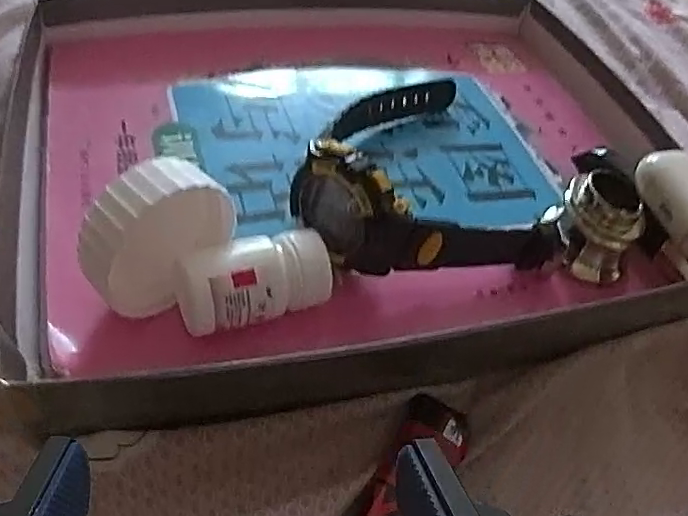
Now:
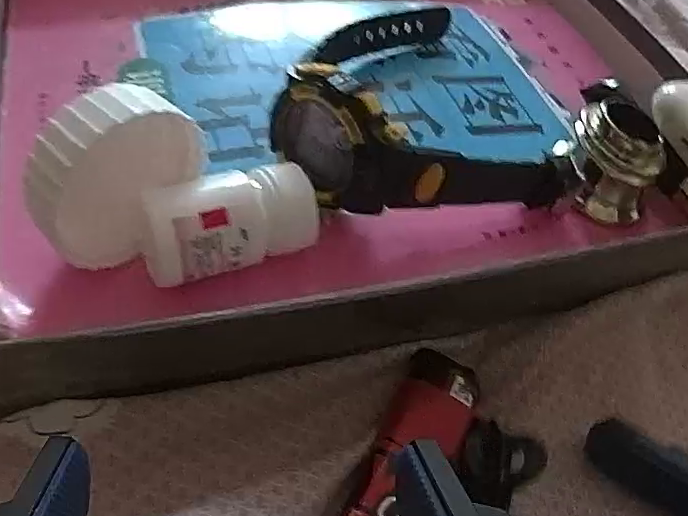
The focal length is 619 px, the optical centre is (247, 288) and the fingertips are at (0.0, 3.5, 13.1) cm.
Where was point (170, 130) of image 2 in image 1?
[207, 201]
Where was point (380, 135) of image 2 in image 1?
[388, 208]
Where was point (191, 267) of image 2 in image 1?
[222, 319]
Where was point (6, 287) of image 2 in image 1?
[56, 329]
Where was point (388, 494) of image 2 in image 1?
out of view
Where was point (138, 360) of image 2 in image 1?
[174, 398]
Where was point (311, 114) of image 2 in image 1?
[328, 187]
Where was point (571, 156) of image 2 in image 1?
[558, 223]
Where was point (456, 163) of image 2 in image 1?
[453, 231]
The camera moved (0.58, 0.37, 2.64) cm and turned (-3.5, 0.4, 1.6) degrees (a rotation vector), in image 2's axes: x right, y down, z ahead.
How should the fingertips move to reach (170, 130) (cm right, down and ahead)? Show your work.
Match in image 1: (207, 201)
Lens distortion: too large to triangulate
Depth by eye ≈ 15.2 cm
Right of the camera ≈ -2.0 cm
Down from the camera ≈ -4.0 cm
Offset = (right, down, depth) − fingertips = (-2.0, -4.0, 15.2) − (0.0, 3.5, 13.1) = (-2.0, -7.5, 2.1) cm
Would the fingertips close on that exact spot? no
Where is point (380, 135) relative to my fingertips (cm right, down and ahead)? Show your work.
Match in image 1: (388, 208)
Lens distortion: too large to triangulate
Depth by eye ≈ 16.5 cm
Right of the camera ≈ 3.7 cm
Down from the camera ≈ -4.2 cm
Offset = (right, down, depth) − fingertips = (3.7, -4.2, 16.5) − (0.0, 3.5, 13.1) = (3.7, -7.7, 3.4) cm
Would the fingertips close on that exact spot? no
